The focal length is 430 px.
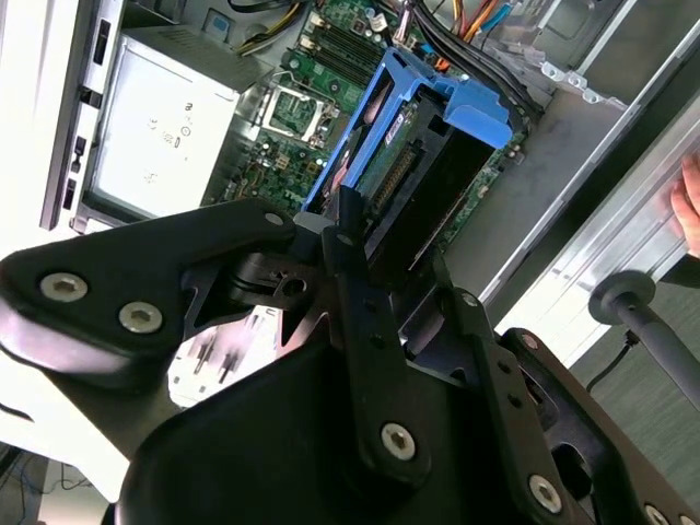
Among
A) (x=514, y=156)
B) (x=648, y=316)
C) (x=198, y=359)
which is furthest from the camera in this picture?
(x=198, y=359)

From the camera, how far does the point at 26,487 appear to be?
1899 mm

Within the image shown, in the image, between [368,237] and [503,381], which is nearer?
[503,381]

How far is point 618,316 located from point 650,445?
1.974m

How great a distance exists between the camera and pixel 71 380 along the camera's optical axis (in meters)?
0.065

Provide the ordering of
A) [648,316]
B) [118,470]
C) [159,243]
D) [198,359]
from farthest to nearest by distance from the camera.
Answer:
[198,359] > [648,316] > [159,243] > [118,470]

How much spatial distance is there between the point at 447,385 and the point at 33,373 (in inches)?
2.86

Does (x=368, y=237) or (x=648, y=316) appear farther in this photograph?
(x=648, y=316)

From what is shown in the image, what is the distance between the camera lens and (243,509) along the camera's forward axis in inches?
2.13

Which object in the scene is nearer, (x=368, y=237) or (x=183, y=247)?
(x=183, y=247)

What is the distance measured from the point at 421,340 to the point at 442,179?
0.047 m

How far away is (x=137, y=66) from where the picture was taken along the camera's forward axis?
0.911ft

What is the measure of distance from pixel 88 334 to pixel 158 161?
0.279m

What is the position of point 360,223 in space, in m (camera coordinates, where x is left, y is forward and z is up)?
(-0.004, 0.133, 0.011)

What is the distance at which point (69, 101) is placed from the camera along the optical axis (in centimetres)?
27.6

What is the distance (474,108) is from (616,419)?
2.275 m

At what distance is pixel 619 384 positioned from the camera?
1811mm

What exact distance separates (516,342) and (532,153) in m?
0.354

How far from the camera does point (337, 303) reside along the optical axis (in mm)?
90

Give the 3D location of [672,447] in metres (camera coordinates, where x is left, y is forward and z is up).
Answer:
(-1.518, 2.012, -0.882)

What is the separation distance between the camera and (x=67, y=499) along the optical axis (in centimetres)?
188.0

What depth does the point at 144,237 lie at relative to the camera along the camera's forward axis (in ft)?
0.274

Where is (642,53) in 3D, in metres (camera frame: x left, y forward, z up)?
(-0.216, 0.315, 0.152)
